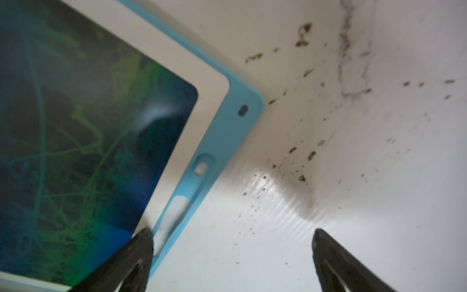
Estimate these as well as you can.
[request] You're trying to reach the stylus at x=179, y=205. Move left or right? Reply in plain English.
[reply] From the hand's current position, the stylus at x=179, y=205 is to the left.
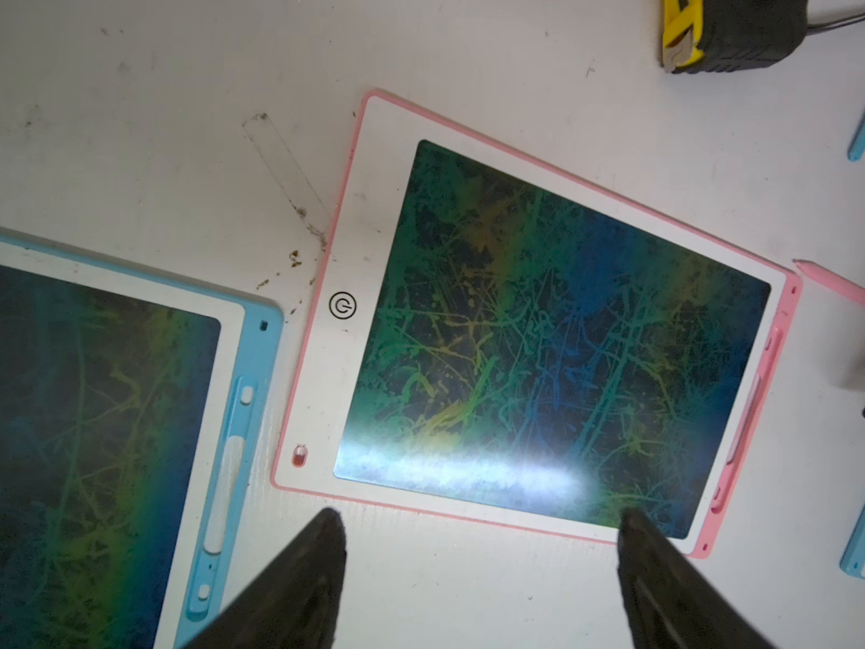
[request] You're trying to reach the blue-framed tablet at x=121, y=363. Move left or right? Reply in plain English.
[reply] From the hand's current position, the blue-framed tablet at x=121, y=363 is to the left.
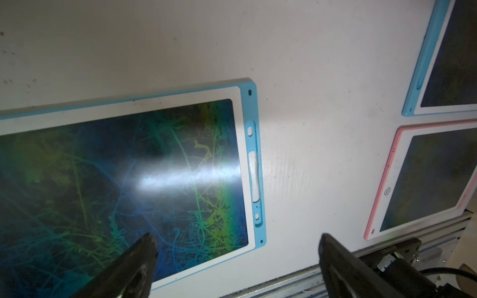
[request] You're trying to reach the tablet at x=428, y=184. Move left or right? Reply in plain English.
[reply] From the hand's current position, the tablet at x=428, y=184 is to the right.
